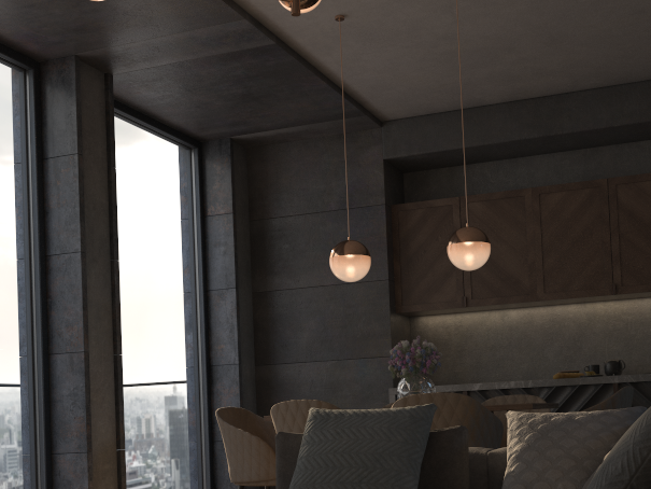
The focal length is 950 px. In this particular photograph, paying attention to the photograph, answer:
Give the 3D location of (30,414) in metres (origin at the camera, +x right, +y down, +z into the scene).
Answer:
(-1.75, 1.01, 5.68)

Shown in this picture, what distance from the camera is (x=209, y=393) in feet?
24.6

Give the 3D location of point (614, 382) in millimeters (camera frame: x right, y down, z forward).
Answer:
(2039, 963, 6528)

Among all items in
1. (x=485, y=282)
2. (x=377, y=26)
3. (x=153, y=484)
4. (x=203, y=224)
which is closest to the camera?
(x=377, y=26)

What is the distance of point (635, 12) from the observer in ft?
18.9

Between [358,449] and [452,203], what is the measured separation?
433cm

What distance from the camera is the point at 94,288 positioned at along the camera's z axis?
5972 millimetres

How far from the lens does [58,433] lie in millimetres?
5733

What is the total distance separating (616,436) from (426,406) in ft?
2.29

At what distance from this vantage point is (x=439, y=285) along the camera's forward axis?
7.42 metres

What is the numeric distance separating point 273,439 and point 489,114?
10.2 ft

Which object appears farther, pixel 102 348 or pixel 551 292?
pixel 551 292

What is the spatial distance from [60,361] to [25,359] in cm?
20

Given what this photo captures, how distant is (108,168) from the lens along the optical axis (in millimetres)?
6275

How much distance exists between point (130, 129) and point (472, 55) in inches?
97.8

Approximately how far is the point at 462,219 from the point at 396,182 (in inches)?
28.4

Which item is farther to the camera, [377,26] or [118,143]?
[118,143]

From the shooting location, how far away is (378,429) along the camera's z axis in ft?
11.2

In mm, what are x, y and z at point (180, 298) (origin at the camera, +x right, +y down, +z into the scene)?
(-1110, 422, 7378)

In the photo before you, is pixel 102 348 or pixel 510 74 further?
pixel 510 74

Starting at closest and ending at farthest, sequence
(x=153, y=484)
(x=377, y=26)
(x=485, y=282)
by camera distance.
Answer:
(x=377, y=26) → (x=153, y=484) → (x=485, y=282)

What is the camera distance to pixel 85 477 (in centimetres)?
562

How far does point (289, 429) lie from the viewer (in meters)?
4.58
